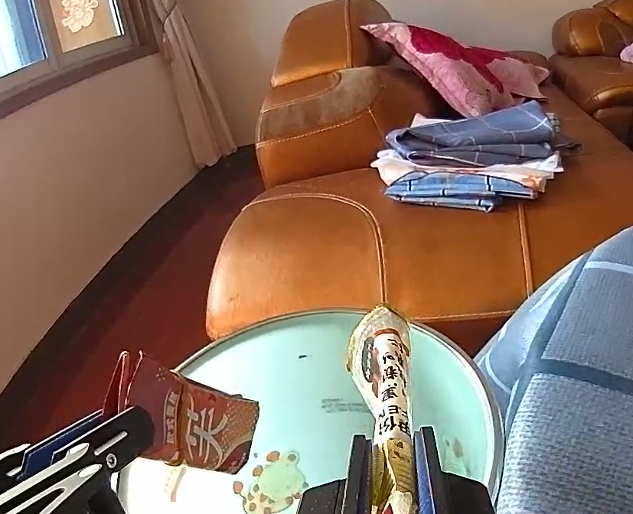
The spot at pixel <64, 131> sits 1.65 metres from the camera.
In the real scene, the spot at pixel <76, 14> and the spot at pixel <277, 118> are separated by 1.48 metres, point to point.
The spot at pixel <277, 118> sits 1.20 metres from the camera.
